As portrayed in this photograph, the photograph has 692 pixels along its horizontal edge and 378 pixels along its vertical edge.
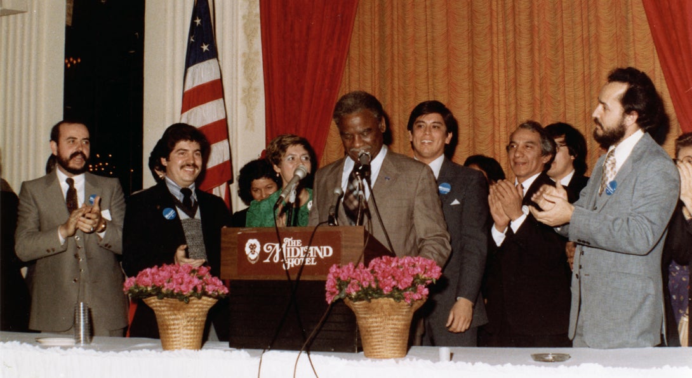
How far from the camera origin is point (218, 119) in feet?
19.4

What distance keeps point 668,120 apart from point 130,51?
4.88 m

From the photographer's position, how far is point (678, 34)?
16.8ft

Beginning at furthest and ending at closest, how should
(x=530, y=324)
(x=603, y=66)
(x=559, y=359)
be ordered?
1. (x=603, y=66)
2. (x=530, y=324)
3. (x=559, y=359)

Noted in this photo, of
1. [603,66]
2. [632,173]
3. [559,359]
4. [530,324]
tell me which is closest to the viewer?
[559,359]

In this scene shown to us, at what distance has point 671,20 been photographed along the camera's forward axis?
5145 mm

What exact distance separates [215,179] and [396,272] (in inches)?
150

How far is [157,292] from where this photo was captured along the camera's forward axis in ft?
8.50

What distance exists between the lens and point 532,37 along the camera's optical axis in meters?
5.63

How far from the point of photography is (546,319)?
3688mm

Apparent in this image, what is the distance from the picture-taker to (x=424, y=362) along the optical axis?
2.18 meters

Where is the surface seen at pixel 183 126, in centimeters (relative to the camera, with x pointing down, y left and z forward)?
(-37, 97, 416)

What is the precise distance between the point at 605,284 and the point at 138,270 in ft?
7.48

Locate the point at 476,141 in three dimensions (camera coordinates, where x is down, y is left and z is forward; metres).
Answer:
(-0.39, -1.07, 5.74)

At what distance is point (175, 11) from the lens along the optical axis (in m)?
6.36

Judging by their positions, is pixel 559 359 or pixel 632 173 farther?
pixel 632 173

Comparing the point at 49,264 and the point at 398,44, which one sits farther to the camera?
the point at 398,44

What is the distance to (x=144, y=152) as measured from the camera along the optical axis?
6.29 metres

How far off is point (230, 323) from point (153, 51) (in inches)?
174

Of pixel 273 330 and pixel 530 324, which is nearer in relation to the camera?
pixel 273 330

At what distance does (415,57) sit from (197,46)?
1.87m

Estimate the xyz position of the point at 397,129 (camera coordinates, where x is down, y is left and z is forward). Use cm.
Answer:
(-50, -44, 594)

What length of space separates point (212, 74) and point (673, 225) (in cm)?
393
